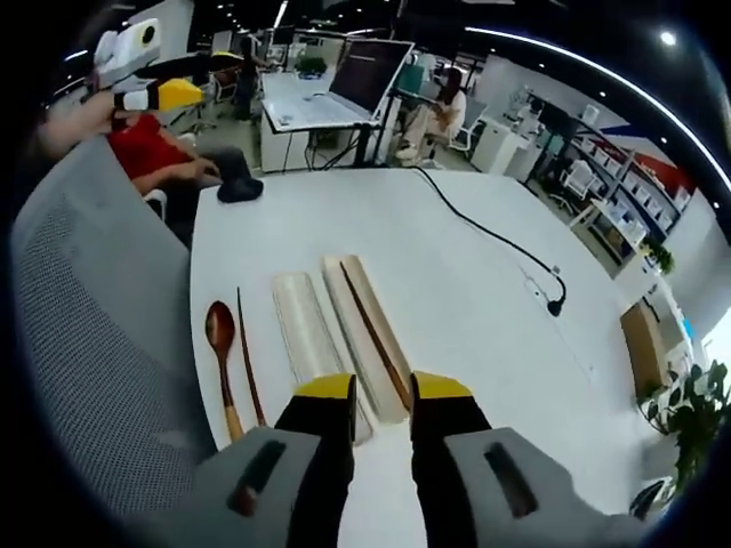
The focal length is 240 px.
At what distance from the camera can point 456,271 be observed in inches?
16.39

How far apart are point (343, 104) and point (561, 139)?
385.5cm

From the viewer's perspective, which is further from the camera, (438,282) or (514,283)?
(514,283)

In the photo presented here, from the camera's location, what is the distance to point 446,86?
5.539ft

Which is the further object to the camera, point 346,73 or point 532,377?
point 346,73

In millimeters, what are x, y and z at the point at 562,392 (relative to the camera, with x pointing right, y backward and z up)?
(317, -282, -216)

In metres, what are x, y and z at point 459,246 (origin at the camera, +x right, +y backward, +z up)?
(0.165, -0.469, 0.042)

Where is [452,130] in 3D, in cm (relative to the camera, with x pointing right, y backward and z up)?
(71.3, -196.7, 129.6)

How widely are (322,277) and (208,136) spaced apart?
3.552 metres

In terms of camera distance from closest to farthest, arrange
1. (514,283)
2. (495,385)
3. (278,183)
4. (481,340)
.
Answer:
1. (495,385)
2. (481,340)
3. (514,283)
4. (278,183)

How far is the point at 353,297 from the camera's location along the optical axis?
330 millimetres

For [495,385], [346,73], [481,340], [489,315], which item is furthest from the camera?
[346,73]

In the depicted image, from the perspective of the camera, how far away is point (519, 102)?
4.342 meters

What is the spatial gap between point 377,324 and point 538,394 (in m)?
0.281

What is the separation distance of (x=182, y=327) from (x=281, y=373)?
158 millimetres

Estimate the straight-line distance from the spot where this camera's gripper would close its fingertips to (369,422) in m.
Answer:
0.149

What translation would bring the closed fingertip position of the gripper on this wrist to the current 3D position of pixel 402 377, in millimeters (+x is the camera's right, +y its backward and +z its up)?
(17, -132, -73)

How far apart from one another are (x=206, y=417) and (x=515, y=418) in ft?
1.323

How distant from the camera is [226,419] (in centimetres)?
17.7

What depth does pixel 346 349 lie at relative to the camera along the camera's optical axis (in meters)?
0.278

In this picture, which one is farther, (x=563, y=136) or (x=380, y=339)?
(x=563, y=136)

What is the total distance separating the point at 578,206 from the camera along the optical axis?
3445 mm

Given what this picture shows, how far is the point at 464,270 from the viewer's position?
0.424m

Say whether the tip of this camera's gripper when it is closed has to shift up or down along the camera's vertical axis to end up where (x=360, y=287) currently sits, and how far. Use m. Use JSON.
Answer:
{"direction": "up", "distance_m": 0.027}

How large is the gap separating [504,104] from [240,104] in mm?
5845

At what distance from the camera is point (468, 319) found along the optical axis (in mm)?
350

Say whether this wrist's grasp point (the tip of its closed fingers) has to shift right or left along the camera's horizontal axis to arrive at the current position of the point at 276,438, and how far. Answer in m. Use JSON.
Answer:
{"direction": "left", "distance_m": 0.042}
